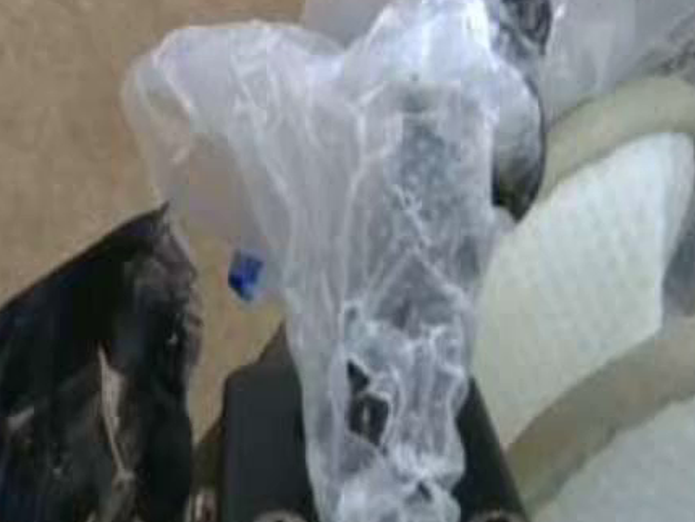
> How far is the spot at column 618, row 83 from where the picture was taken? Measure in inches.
~6.3 in.
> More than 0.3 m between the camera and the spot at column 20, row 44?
Yes.
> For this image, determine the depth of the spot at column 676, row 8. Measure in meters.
~0.155 m.
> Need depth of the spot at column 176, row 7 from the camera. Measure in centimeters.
~58.6 cm.
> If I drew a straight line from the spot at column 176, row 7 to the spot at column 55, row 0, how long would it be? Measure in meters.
~0.088 m.
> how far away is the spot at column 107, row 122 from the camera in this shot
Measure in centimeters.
~51.7 cm.
